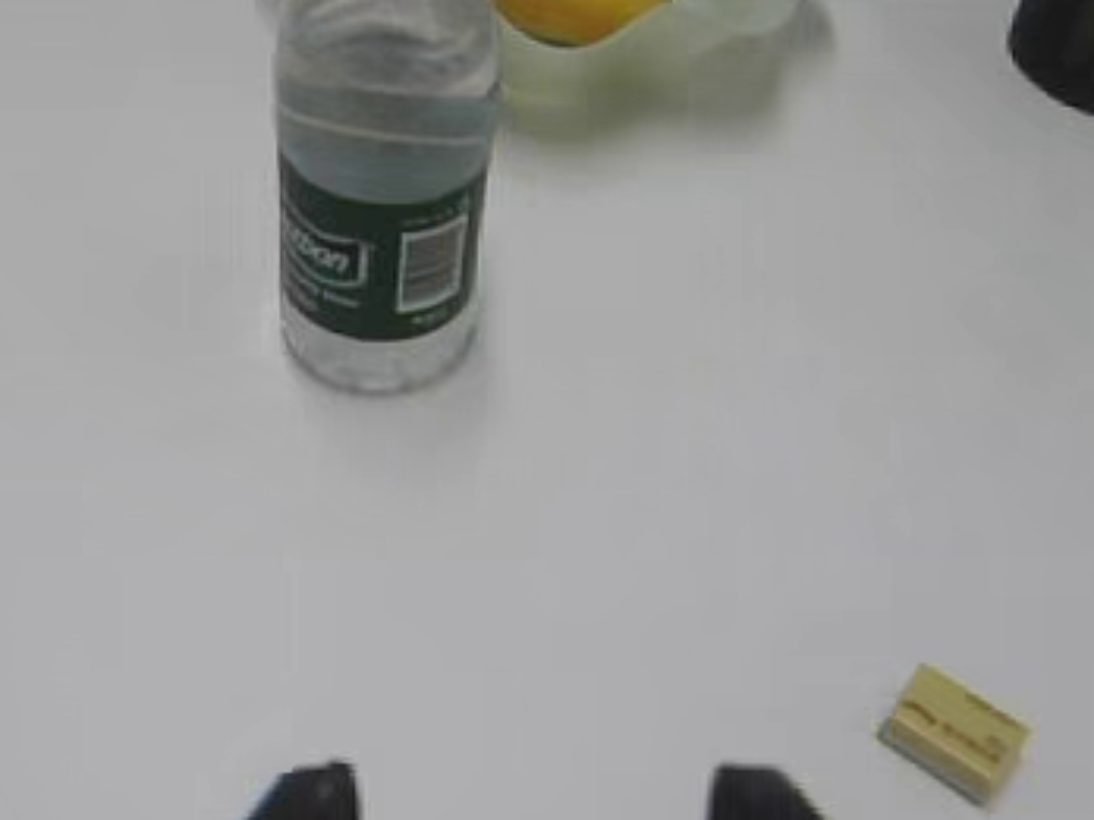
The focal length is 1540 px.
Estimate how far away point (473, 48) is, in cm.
38.2
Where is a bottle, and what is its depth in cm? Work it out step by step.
Position in the image: (385, 117)
Opposite edges: (275, 81), (498, 81)
Span in the image = 498 - 275 = 223 px
True span ≈ 5.6 cm
Depth = focal length × true span / span in the image = 1540 × 5.6 / 223 = 38.7 cm
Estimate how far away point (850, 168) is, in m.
0.554
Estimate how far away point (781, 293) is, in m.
0.508
